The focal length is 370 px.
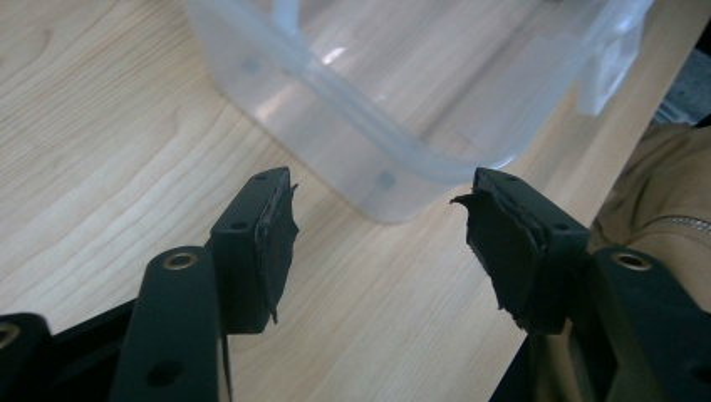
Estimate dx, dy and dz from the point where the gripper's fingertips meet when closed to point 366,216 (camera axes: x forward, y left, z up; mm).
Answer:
(117, 3, -3)

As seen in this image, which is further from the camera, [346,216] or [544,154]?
[544,154]

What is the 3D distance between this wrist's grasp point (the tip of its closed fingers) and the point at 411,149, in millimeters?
33

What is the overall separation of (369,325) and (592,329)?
0.15 meters

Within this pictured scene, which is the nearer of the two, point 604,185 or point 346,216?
point 346,216

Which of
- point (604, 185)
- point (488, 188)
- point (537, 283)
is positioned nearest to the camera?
point (537, 283)

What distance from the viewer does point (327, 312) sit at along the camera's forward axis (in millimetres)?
210

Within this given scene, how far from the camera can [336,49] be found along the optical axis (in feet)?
0.85

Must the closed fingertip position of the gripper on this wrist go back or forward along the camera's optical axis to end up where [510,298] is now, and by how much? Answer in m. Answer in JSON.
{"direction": "back", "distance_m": 0.026}

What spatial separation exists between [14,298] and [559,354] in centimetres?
32.2

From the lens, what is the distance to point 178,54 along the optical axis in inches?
9.50

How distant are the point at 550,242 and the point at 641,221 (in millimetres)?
257

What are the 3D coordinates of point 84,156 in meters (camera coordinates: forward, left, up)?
(0.212, 0.160, 0.026)

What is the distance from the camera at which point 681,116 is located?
3.841 ft

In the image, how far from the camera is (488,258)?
9.9 cm

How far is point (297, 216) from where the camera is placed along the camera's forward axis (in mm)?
223

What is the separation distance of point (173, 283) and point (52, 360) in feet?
0.07

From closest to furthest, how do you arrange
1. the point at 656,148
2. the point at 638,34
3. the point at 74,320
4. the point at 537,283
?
the point at 537,283 < the point at 74,320 < the point at 638,34 < the point at 656,148

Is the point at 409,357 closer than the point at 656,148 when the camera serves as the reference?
Yes

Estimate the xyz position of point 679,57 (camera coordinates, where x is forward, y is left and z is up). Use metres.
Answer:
(0.322, -0.288, 0.128)

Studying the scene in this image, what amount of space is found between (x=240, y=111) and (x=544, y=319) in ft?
0.70

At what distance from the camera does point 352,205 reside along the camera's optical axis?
23.1cm

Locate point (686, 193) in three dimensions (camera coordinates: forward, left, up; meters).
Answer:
(0.247, -0.226, 0.005)

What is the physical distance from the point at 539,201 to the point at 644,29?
1.161 feet

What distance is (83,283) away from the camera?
193mm

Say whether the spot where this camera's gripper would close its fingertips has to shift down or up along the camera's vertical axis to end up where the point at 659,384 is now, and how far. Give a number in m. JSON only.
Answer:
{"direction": "down", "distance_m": 0.016}

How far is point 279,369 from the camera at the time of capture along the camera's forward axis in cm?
19.7
